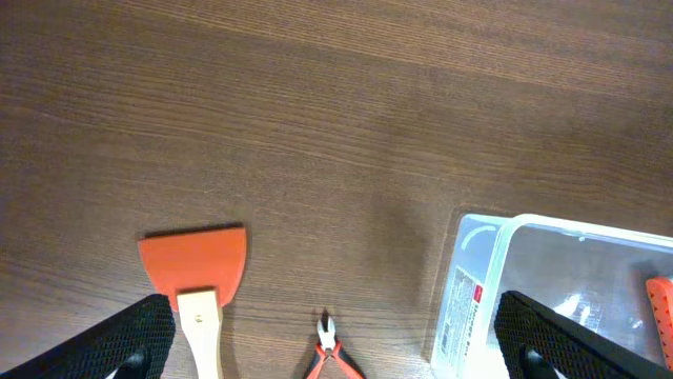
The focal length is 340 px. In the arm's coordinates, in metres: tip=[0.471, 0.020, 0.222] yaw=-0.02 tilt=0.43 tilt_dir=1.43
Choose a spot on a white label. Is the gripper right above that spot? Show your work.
White label: pixel (463, 306)
Where the gripper would land: (323, 218)
Error right in the image ≈ 0.114 m
Error up in the image ≈ -0.067 m
Image right, in the arm's axes = (cos(yaw), sin(yaw)) = (cos(-0.02), sin(-0.02)) = (1.000, -0.020)
Image up, in the arm's axes = (-sin(yaw), cos(yaw)) = (0.020, 1.000)
Move = error right × image right + error up × image up = 0.114 × (1.000, -0.020) + (-0.067) × (0.020, 1.000) = (0.113, -0.069) m
New position = tip + move = (0.471, 0.020) + (0.113, -0.069) = (0.584, -0.049) m
Length of the move = √(0.113² + (-0.069)²) = 0.132 m
Lined up (within 0.02 m)? 0.132 ≥ 0.02, so no
